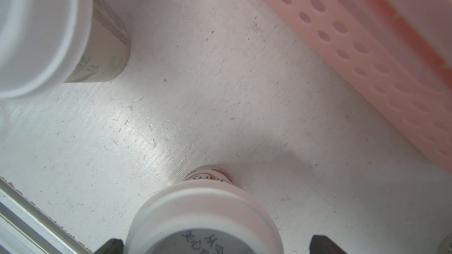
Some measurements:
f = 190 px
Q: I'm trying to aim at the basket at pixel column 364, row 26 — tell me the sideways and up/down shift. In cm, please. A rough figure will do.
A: Go 6 cm right and 9 cm up.
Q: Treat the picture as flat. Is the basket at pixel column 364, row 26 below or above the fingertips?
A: In the picture, the basket at pixel column 364, row 26 is above the fingertips.
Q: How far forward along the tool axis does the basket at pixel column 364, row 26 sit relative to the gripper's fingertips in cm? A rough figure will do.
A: I'd say 3 cm.
